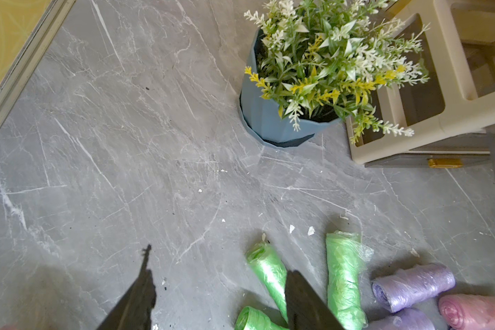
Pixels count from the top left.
If a robot that mixes up left and right were told to grab the one on the right in this view, which of the stored lilac roll near (415, 284) or the potted plant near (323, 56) would it grab? Answer: the potted plant
Which is nearer the left edge of the frame, the stored lilac roll near (415, 284) or the potted plant? Answer: the potted plant
Scanning upward from the bottom edge of the image, which of the potted plant or the pink roll near (471, 312) do you hit last? Answer: the potted plant
